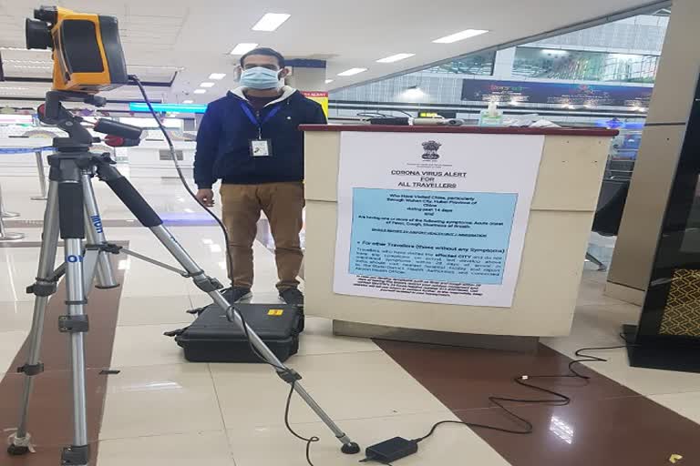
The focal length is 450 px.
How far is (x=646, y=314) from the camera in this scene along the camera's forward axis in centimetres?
208

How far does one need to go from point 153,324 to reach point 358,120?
1501 millimetres

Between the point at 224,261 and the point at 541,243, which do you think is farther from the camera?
the point at 224,261

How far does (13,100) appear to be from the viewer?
702 inches

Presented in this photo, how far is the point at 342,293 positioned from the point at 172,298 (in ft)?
3.87

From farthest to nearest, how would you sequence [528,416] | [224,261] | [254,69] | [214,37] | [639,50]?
[639,50]
[214,37]
[224,261]
[254,69]
[528,416]

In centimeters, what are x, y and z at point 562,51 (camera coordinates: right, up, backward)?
(629, 538, -1340)

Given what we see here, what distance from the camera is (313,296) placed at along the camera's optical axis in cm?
216

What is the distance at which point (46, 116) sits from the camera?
111cm

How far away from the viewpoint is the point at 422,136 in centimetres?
191

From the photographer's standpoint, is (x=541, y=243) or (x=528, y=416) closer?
(x=528, y=416)

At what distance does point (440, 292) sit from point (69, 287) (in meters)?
1.46

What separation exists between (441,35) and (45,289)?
8.22 m

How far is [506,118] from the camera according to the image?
263cm

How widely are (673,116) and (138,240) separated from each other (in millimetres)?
4114

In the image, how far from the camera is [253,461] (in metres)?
1.30

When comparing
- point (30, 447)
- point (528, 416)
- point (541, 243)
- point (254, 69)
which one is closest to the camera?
point (30, 447)

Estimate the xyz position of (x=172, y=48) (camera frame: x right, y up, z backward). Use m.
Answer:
(-3.60, 3.75, -9.20)

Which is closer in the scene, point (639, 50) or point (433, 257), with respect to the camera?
point (433, 257)

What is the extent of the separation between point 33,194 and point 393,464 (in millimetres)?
7485

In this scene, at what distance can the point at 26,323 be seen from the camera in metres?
2.23

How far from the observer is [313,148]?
2014 millimetres

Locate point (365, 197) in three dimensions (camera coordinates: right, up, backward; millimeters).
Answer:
(71, 160, -2012)
